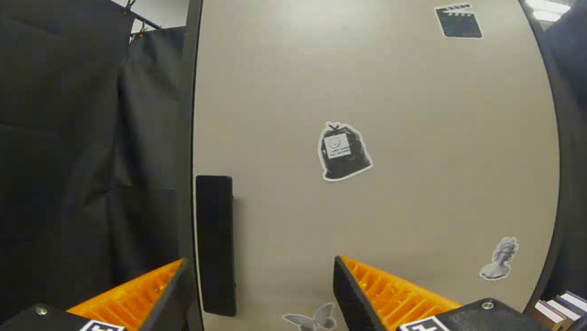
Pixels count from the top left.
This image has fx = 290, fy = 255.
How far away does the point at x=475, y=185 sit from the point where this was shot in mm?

226 mm

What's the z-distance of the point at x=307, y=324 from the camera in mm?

251 mm

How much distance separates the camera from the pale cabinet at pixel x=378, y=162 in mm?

242 mm

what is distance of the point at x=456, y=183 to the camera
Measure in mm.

230 mm

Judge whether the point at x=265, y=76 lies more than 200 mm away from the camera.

yes

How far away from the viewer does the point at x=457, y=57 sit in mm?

229 mm

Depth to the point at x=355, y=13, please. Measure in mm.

247 mm

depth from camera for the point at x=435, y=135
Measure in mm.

234 mm

